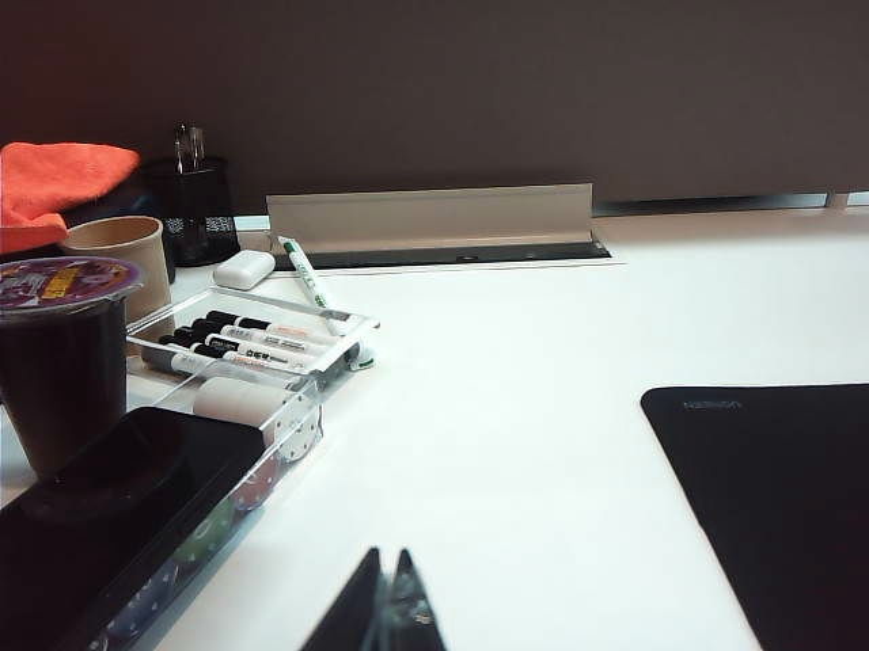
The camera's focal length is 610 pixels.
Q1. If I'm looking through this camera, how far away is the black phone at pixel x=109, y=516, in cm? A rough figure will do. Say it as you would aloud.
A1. twenty-five centimetres

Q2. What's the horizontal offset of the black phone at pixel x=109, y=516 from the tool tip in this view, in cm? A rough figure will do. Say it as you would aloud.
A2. thirteen centimetres to the left

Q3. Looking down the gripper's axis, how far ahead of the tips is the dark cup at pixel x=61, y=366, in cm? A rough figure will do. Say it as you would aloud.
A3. nineteen centimetres

